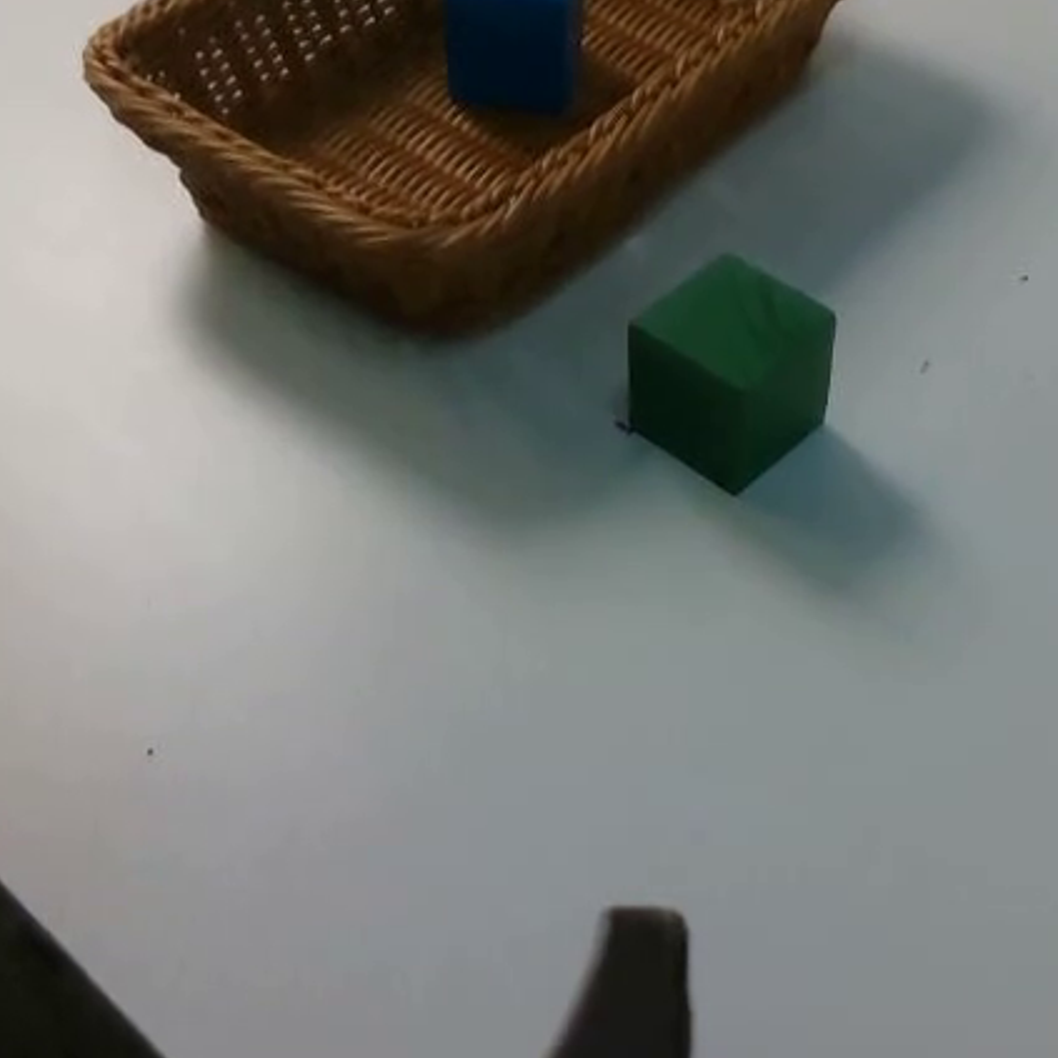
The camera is 383mm above the work surface.
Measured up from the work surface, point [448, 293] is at 27mm.
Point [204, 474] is 0mm above the work surface.
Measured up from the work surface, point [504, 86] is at 23mm.
